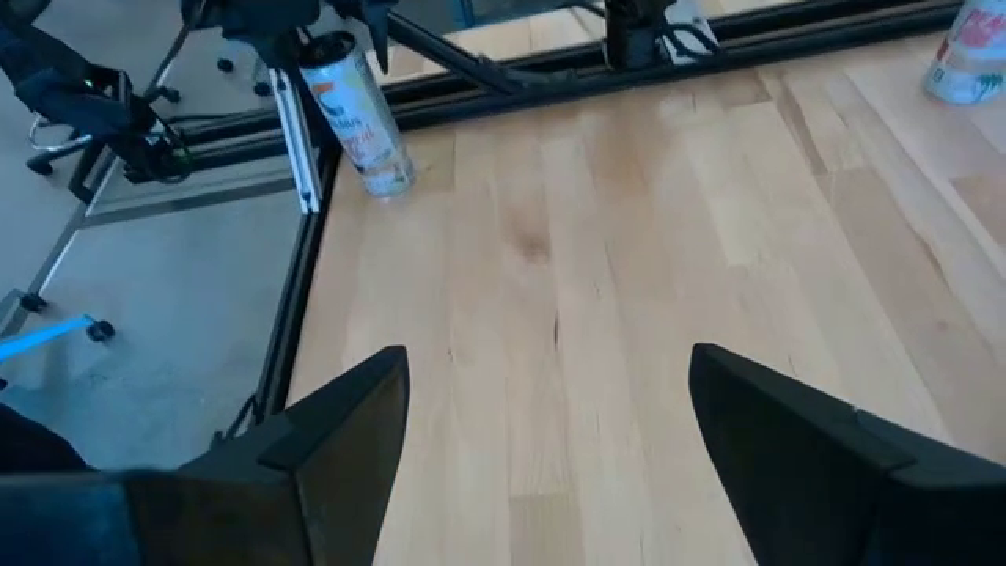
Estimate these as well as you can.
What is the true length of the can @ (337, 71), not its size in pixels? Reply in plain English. I'd say 0.160 meters.
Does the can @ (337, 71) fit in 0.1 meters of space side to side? yep
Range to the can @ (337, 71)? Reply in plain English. It's 0.430 meters away.
